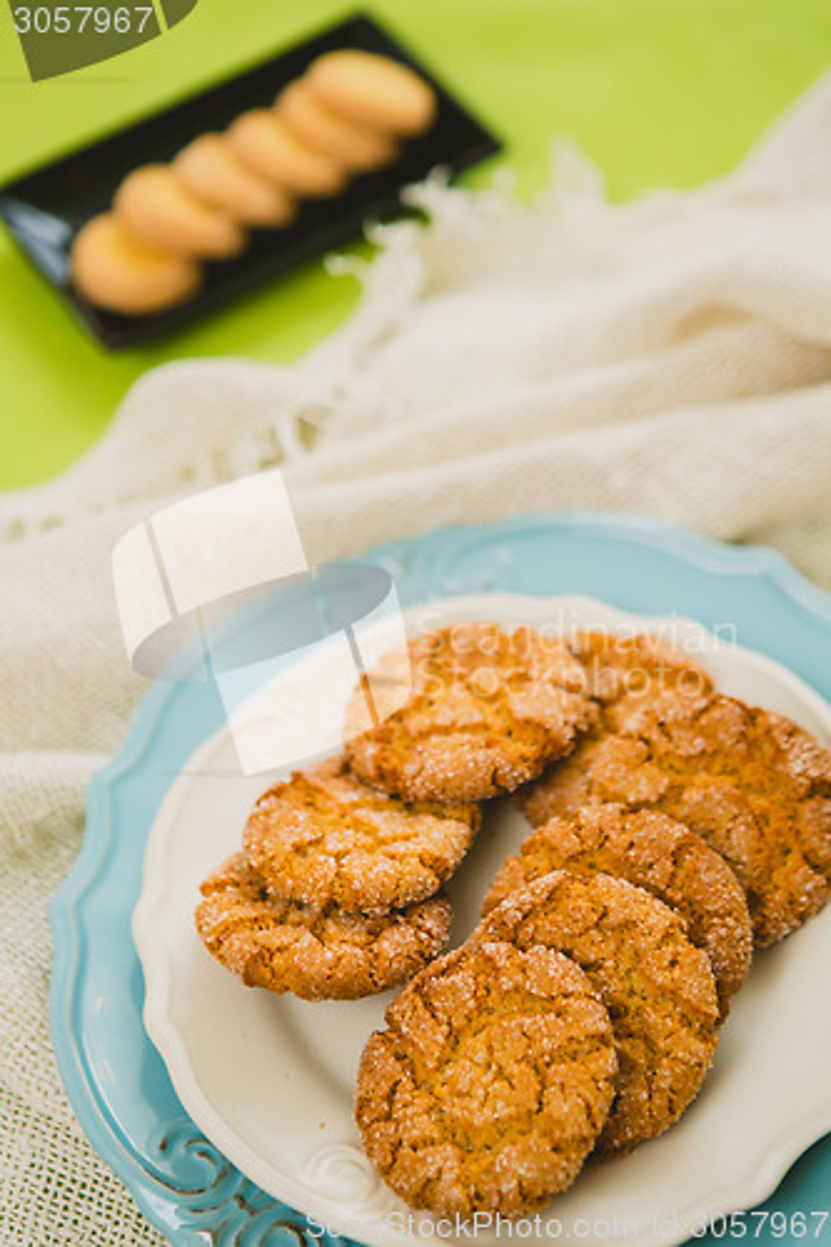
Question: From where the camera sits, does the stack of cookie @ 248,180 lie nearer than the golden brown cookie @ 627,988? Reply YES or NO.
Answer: NO

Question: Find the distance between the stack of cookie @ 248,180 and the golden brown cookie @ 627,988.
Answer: 37.5 centimeters

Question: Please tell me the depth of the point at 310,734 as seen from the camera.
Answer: 56.4 centimeters

